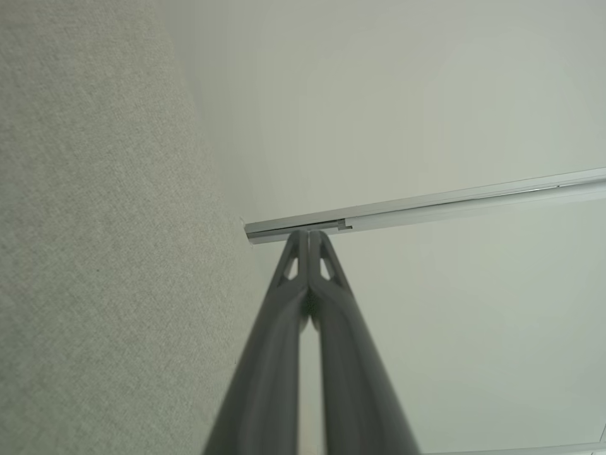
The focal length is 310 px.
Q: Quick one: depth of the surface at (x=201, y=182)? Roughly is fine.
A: The depth is 0.34 metres.
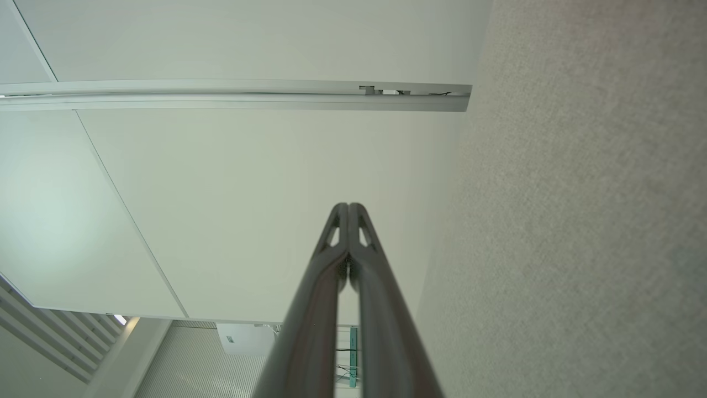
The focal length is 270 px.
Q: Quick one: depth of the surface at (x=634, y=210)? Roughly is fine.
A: The depth is 0.13 metres.
